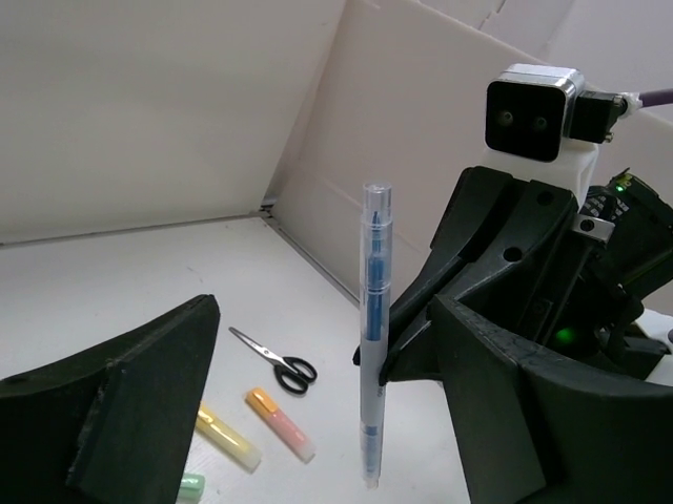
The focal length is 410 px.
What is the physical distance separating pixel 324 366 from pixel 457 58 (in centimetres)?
57.5

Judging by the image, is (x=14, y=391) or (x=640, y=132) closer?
(x=14, y=391)

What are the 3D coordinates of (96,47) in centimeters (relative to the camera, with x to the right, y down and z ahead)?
(-31.4, -27.2, 52.5)

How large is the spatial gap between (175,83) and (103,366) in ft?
2.149

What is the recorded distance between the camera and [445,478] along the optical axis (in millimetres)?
598

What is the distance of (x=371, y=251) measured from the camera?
4.69 inches

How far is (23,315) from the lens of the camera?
512mm

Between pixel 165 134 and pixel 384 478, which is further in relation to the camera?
pixel 165 134

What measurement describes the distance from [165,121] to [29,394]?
2.249 ft

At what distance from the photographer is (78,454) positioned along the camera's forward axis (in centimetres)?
7.2

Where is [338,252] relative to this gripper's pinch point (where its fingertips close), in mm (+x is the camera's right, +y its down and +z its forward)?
(2, -29, 807)

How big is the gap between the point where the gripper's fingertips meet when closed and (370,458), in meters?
0.077

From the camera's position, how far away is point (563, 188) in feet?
0.627

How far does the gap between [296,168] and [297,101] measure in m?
0.198

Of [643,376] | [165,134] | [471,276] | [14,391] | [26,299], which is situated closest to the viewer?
[14,391]

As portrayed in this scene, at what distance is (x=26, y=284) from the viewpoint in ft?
1.801

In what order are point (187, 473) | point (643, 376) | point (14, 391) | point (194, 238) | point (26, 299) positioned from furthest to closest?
point (194, 238) > point (26, 299) > point (187, 473) > point (643, 376) > point (14, 391)

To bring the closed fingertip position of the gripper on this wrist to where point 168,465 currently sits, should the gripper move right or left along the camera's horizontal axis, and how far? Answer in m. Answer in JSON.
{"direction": "left", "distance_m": 0.040}

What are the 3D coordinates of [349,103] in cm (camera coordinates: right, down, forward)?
(2.1, -32.6, 86.5)

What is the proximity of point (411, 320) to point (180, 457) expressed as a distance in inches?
3.67

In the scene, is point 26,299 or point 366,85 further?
point 366,85

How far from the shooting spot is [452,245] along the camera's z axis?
0.628 feet

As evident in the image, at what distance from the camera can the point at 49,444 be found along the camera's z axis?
0.213ft

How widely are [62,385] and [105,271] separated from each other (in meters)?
0.638

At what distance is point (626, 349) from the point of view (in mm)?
276

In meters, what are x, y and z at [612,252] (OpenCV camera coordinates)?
(0.168, -0.003, 0.250)

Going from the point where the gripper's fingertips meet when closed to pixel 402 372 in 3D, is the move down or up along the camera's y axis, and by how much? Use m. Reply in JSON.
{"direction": "down", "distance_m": 0.027}
